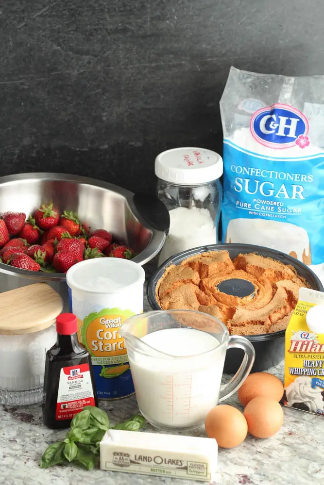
**How long is the corn starch container at its longest point in cm? A rough figure will do. Return JSON.**
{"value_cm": 16}

**Can you see whether the glass canister at (190, 197) or the glass measuring cup is farther from the camera? Return JSON.**
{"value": "glass canister"}

**Am I right that the corn starch container is wider than 5 cm? Return JSON.**
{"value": true}

**How wide do my fingers need to spread to hold the vanilla extract bottle in cm? A rough figure will do. Return JSON.**
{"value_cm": 5}

**Can you estimate how long the vanilla extract bottle is in cm? A rough figure will do. Return JSON.**
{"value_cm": 12}

**Where along the depth axis is the corn starch container, counting from the camera in cm? A rough figure will do. Return JSON.**
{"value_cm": 103}

**What does the glass measuring cup measure across in cm? A rough figure will do. Return JSON.**
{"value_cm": 13}

